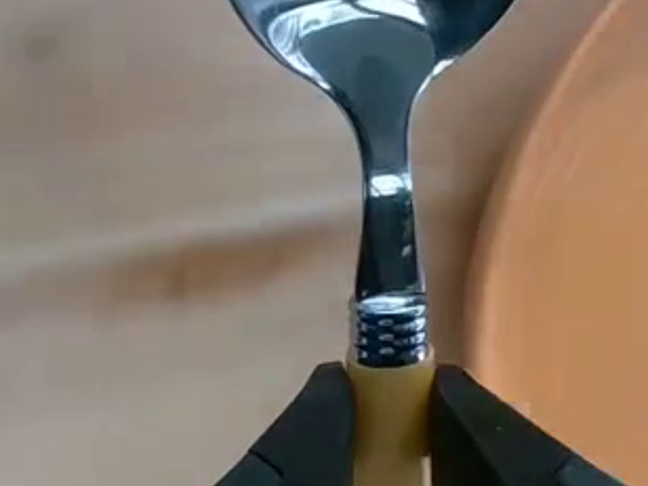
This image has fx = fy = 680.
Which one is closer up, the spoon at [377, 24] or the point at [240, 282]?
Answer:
spoon at [377, 24]
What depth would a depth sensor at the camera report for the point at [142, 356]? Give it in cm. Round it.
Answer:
18
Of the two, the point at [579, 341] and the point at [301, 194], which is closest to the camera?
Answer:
point at [301, 194]
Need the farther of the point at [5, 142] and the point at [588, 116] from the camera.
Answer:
point at [588, 116]
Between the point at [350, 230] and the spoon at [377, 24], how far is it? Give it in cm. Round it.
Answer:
11
